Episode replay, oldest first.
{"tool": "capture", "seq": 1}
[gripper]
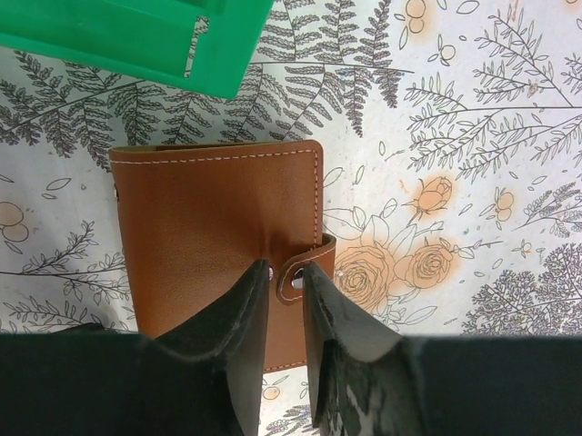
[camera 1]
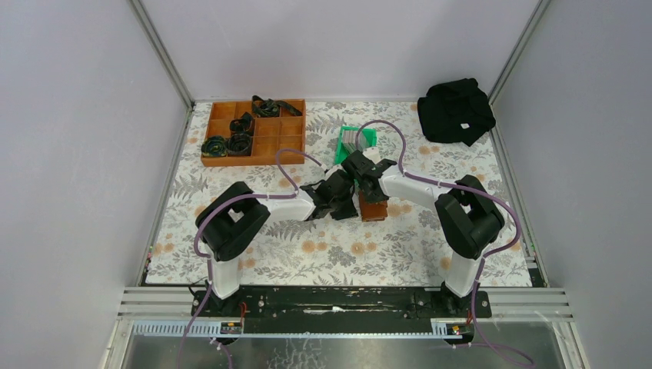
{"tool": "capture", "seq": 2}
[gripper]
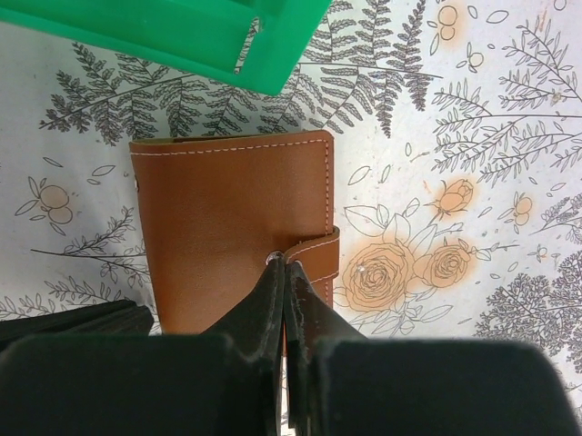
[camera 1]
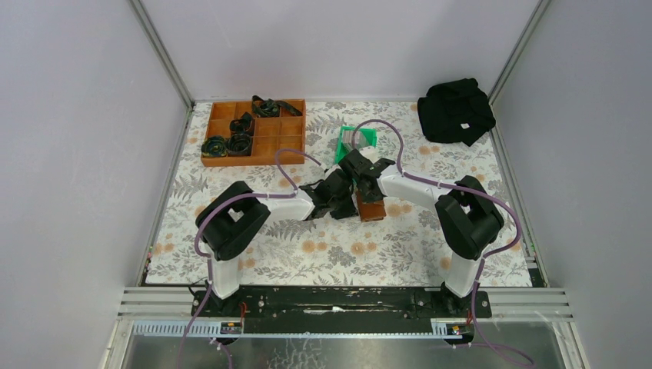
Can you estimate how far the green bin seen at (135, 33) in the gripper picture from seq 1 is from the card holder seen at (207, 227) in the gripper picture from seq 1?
2.7 in.
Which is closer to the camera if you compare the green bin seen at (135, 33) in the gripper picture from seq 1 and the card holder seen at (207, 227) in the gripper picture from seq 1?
The green bin.
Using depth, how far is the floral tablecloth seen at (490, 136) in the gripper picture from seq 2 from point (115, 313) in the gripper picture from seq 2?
7.4 in.
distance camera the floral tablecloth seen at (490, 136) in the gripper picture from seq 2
7.6 in.
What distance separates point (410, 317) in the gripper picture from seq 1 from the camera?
8.6 in.
